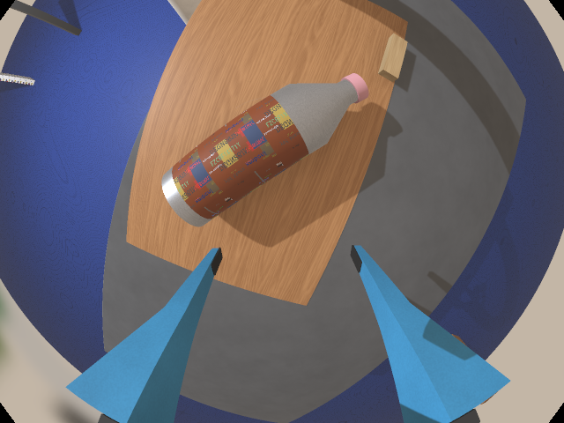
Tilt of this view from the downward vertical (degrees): 14 degrees
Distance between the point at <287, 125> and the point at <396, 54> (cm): 18.9cm
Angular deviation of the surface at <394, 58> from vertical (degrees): 90 degrees
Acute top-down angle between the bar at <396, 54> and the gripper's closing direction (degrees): 68 degrees
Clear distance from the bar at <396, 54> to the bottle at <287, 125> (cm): 5.4cm
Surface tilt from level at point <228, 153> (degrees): 7 degrees
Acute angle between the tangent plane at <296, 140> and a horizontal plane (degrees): 31 degrees
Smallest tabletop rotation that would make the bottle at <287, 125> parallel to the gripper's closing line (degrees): 32 degrees
